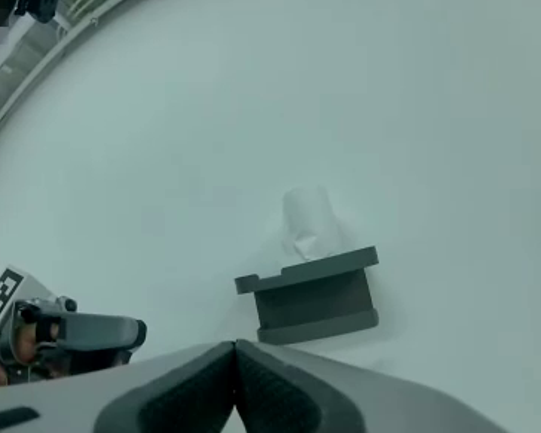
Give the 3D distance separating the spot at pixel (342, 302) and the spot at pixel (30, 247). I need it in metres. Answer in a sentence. distance from the spot at pixel (342, 302) to the spot at pixel (30, 247) is roughly 0.931 m
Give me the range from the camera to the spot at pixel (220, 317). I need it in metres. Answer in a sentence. The spot at pixel (220, 317) is at a depth of 0.340 m.
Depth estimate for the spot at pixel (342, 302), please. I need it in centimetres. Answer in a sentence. Relative to the camera, the spot at pixel (342, 302) sits at a depth of 31.3 cm.
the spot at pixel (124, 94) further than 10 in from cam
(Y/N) Y
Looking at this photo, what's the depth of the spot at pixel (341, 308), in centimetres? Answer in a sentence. From where the picture was taken, the spot at pixel (341, 308) is about 31.1 cm away.
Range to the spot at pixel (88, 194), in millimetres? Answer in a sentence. Relative to the camera, the spot at pixel (88, 194) sits at a depth of 484 mm.
